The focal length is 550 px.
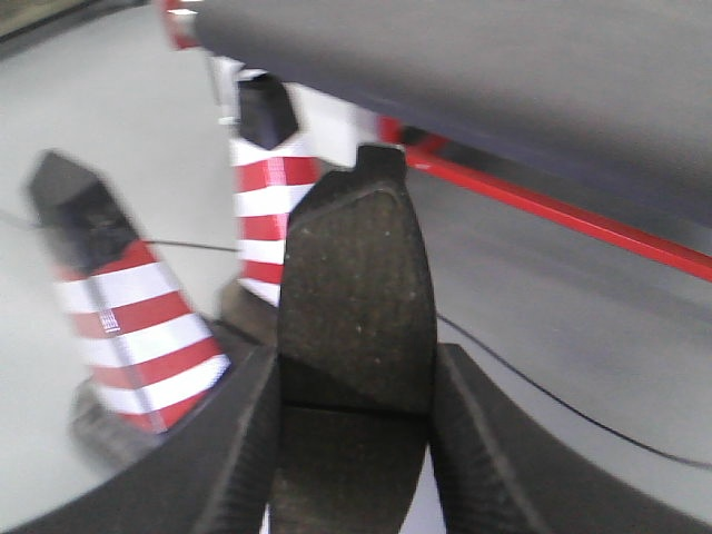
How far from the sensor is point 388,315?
4.49 inches

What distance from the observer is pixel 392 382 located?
0.385 feet

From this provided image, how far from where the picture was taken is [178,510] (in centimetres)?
6.2

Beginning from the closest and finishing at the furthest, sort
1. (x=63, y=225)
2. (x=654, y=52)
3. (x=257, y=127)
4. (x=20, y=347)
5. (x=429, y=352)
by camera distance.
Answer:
(x=429, y=352) < (x=654, y=52) < (x=63, y=225) < (x=257, y=127) < (x=20, y=347)

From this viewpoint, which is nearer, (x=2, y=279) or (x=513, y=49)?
(x=513, y=49)

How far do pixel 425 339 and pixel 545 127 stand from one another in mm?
563

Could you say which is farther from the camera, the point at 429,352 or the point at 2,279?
the point at 2,279

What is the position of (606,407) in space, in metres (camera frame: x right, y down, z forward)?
(0.543, 0.343, 1.215)

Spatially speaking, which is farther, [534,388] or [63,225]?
[534,388]

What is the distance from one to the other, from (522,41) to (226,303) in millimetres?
1015

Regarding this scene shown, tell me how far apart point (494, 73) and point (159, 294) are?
65.4 centimetres

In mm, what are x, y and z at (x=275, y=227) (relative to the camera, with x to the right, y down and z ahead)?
(-175, -50, 1174)

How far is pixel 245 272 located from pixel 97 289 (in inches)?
19.69

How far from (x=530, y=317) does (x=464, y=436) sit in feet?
4.53

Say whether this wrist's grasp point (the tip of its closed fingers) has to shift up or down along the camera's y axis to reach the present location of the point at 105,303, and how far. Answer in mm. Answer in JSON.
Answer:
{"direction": "down", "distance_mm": 54}

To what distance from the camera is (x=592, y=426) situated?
1.19 metres

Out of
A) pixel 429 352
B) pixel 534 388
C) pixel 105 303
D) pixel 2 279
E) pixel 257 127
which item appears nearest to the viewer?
pixel 429 352

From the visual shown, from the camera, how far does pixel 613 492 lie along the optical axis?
0.07 m

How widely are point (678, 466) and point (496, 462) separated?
4.159 feet

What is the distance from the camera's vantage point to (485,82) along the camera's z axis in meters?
0.67

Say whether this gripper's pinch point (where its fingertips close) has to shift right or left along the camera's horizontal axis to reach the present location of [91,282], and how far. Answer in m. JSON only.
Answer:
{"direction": "left", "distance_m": 0.412}

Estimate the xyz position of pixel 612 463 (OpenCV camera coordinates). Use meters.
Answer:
(0.516, 0.432, 1.130)

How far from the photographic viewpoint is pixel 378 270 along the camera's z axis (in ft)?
0.37

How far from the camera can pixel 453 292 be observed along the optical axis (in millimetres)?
1489

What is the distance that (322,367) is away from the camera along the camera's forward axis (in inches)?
4.60

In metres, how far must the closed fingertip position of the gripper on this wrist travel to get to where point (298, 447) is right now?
0.02

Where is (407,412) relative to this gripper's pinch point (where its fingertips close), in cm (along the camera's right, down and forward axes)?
(1.1, 0.5, -0.2)
